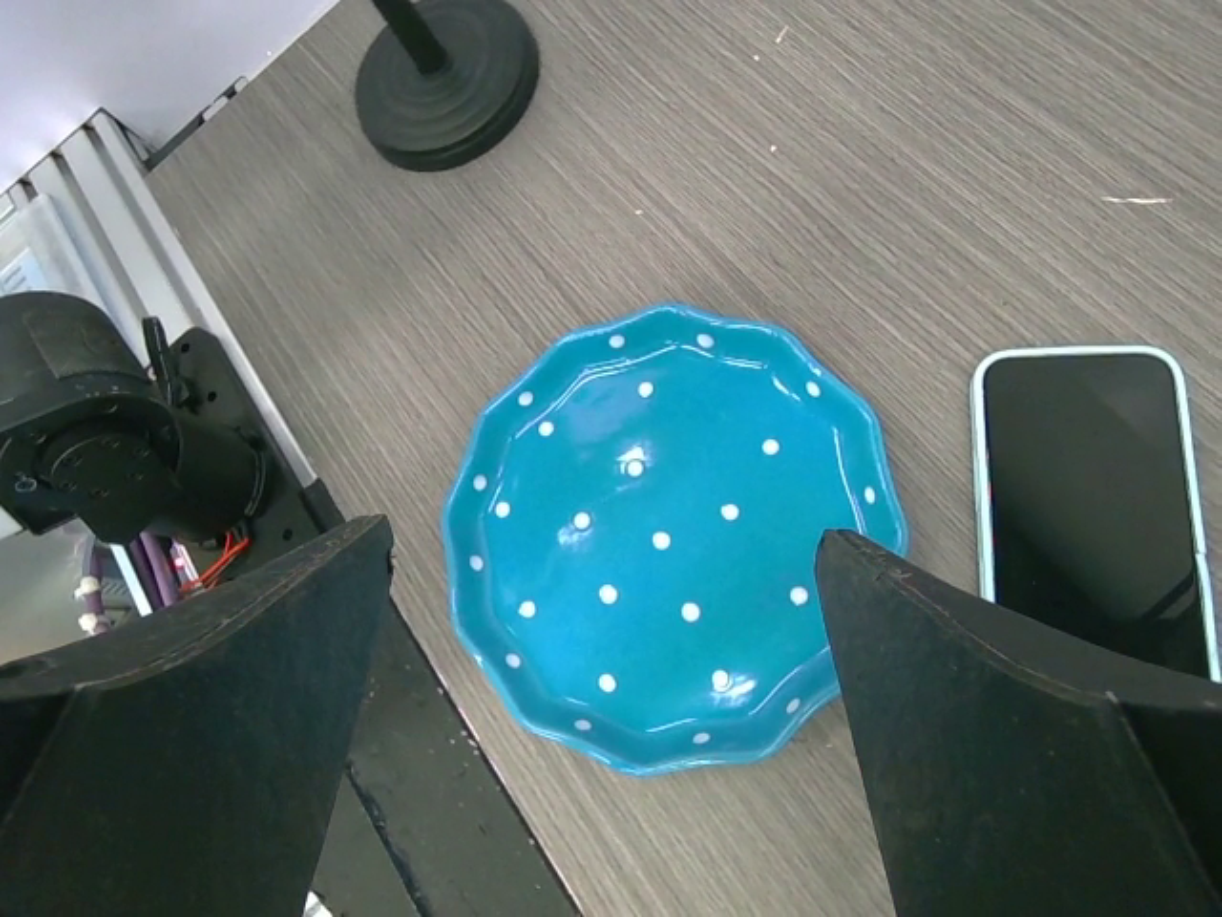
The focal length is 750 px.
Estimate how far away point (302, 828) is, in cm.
11.1
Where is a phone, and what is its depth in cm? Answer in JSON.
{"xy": [1089, 497], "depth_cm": 28.4}
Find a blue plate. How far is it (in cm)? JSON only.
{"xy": [646, 495], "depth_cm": 33.3}
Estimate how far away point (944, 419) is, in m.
0.315
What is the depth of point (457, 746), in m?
0.337
